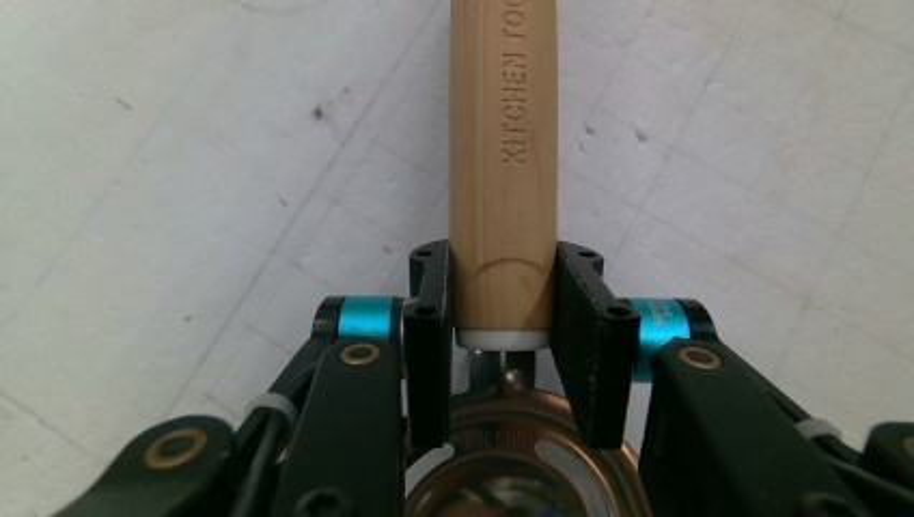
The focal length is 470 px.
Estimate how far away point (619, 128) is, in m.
0.13
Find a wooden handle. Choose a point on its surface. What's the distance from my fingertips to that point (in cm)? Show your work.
Where the fingertips would meet: pixel (497, 289), depth ≈ 11.4 cm
Wooden handle: pixel (503, 29), depth ≈ 9.1 cm
Ahead = object depth − fingertip depth = 9.1 − 11.4 = -2.3 cm
Right of the fingertips ≈ -0.1 cm
Down from the fingertips ≈ -5.2 cm
Distance = √(ahead² + right² + down²) = √((-2.3)² + (-0.1)² + (-5.2)²) = 5.7 cm
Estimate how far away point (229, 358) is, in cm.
11.7
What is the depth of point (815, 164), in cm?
12.3
